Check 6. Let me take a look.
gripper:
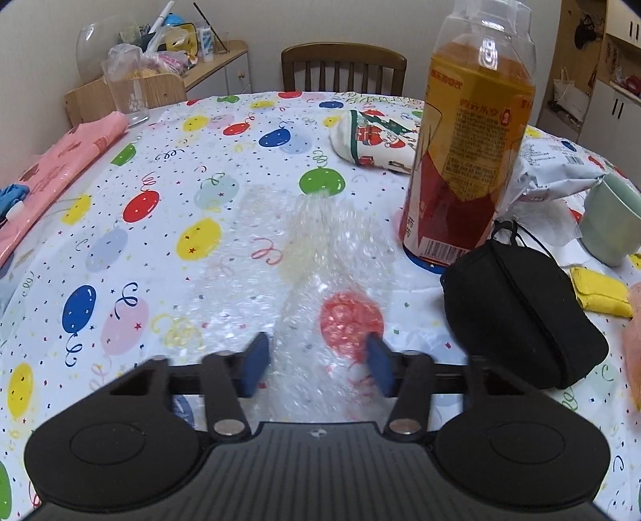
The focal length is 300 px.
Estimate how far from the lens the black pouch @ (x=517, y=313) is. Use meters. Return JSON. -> {"value_m": 0.148}
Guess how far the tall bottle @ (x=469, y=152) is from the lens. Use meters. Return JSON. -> {"value_m": 0.139}
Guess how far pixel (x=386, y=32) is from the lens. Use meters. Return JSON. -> {"value_m": 0.810}
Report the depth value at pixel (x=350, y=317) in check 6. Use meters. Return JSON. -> {"value_m": 0.179}
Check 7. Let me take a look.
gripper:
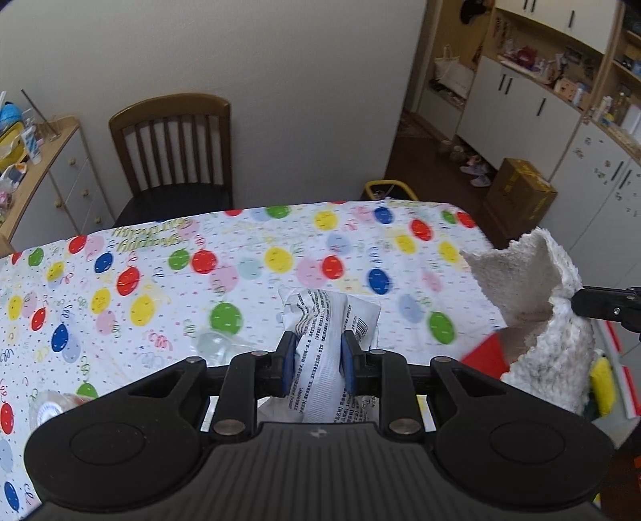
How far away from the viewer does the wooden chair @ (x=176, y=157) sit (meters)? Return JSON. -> {"value_m": 0.968}
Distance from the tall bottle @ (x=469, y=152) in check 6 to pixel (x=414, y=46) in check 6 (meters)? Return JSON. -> {"value_m": 1.062}
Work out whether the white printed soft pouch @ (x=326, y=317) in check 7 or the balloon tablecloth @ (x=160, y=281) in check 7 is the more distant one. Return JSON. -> {"value": "balloon tablecloth"}
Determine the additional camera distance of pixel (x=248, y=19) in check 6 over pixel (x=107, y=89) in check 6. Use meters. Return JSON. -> {"value_m": 0.340}
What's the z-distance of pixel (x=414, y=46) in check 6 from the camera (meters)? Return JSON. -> {"value_m": 0.842}
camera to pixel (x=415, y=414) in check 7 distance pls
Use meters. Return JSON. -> {"value_m": 0.064}
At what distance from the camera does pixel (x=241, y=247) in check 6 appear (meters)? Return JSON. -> {"value_m": 0.219}
